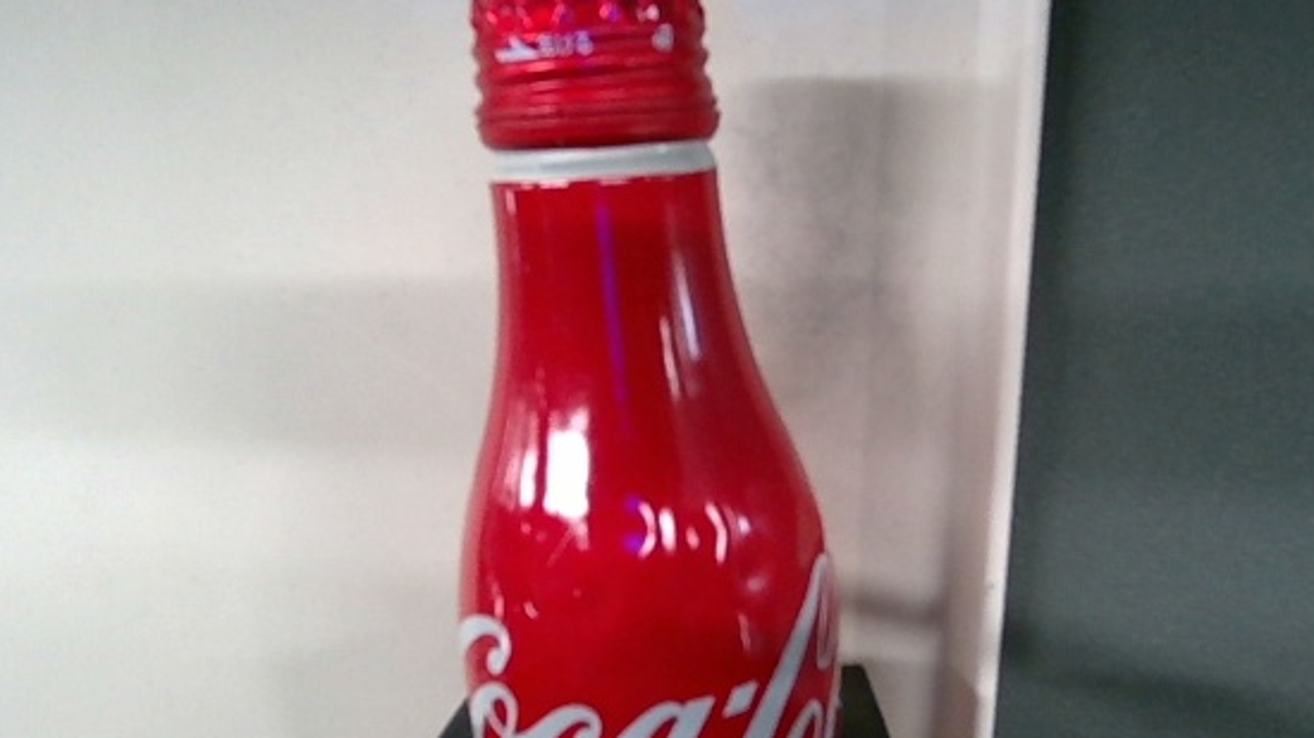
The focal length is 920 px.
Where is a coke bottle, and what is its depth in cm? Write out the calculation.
Position in the image: (651, 636)
Edges: (479, 465), (799, 465)
Apparent size = 799 − 479 = 320 px
Actual size ≈ 3.8 cm
Distance from the camera = focal length × actual size ÷ apparent size = 920 × 3.8 ÷ 320 = 10.9 cm
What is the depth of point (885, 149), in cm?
15.8
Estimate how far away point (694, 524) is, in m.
0.10
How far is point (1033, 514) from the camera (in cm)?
16.4
